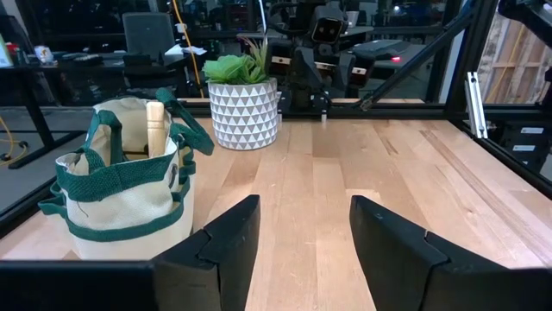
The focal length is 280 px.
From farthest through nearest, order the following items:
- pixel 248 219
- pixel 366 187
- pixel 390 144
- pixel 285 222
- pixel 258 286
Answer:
pixel 390 144, pixel 366 187, pixel 285 222, pixel 258 286, pixel 248 219

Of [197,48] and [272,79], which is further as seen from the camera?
[197,48]

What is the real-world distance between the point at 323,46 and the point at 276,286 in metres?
0.385

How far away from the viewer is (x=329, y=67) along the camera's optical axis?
1.580 feet

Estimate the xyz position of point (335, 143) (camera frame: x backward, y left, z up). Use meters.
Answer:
(-0.573, -0.118, 0.030)

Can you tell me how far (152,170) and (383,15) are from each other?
3784 mm

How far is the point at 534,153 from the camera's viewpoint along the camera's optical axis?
688 mm

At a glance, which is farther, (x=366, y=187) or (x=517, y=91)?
(x=517, y=91)

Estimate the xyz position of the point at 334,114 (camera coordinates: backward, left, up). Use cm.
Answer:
(-70.4, -14.0, 11.0)

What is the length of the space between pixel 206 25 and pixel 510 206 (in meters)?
3.589

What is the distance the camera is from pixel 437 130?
2.065 feet

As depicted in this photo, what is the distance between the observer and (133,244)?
209 mm

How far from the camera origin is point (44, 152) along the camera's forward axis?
241.5 cm

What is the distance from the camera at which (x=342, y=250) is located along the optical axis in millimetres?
318

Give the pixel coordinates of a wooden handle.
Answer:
(156,126)

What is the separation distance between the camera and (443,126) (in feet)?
2.135

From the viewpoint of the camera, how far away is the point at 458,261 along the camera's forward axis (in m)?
0.059

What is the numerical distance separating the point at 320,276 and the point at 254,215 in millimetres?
227
